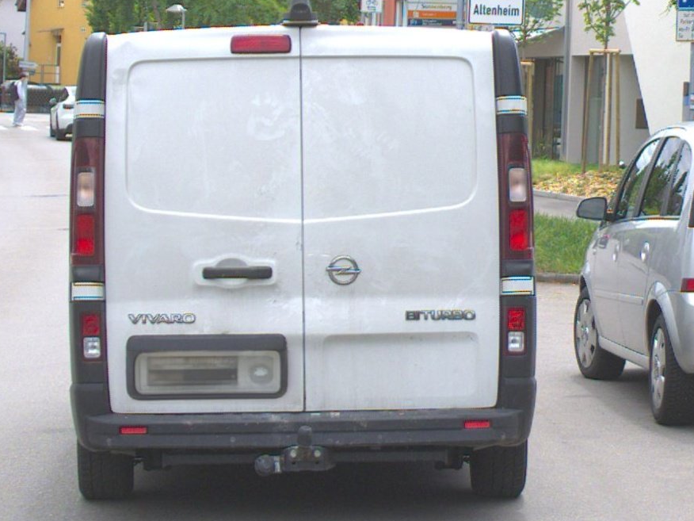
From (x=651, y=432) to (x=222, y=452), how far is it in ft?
14.8

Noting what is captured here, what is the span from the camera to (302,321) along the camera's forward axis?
1012 cm

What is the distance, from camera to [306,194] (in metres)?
10.1

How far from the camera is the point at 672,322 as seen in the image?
47.1ft

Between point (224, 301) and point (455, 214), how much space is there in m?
0.93

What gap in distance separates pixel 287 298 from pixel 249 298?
0.47 feet

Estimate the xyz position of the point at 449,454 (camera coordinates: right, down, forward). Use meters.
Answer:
(0.38, 0.72, 10.09)

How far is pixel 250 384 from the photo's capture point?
10121 mm

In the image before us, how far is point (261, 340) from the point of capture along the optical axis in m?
10.1

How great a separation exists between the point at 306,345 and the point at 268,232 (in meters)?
0.44

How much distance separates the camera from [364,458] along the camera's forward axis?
32.9 feet

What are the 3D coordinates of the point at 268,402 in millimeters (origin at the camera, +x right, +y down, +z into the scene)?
(-290, 524, 10129)

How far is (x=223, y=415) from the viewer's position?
10.1 metres

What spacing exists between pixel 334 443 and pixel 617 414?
514cm

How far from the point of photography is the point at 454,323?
10136 mm

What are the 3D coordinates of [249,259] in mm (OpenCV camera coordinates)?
(-364, -2, 10118)

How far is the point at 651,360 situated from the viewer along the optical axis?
15.2 metres
